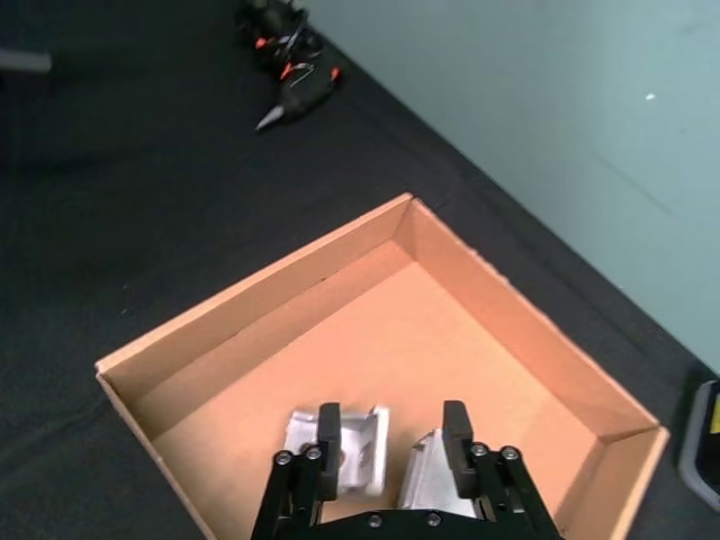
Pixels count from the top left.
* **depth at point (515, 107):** 0.632 m.
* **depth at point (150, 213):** 0.272 m.
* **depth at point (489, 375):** 0.273 m.
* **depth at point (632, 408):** 0.245 m.
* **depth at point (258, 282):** 0.221 m.
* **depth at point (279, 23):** 0.377 m.
